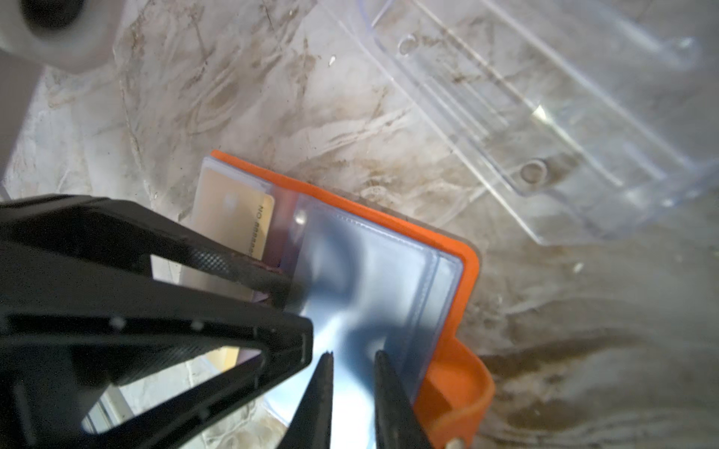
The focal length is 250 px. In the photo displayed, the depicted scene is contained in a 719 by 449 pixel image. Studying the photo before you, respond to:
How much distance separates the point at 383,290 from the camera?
0.309 feet

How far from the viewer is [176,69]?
0.166 meters

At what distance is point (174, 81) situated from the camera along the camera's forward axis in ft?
0.547

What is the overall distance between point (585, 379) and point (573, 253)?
0.034m

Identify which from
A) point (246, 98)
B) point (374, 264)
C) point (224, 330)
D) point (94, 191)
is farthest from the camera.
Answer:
point (94, 191)

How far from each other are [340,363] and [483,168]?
8.8cm

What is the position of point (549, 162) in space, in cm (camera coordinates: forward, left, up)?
(7.7, -5.9, 1.7)

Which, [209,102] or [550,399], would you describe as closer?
[550,399]

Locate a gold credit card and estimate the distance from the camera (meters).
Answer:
(233, 217), 0.119 meters

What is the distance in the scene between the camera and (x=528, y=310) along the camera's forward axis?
79 millimetres

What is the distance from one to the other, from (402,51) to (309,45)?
4.7 centimetres

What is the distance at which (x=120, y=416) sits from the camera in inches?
8.04

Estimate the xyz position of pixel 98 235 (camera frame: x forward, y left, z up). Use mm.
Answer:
(85, 87, -4)

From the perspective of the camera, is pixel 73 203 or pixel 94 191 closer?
pixel 73 203

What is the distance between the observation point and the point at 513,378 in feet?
0.266

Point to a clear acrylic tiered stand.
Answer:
(545, 116)

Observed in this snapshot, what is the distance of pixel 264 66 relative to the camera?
130 millimetres

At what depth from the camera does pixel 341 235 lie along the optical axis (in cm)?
10.1

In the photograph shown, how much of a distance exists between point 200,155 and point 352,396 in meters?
0.150
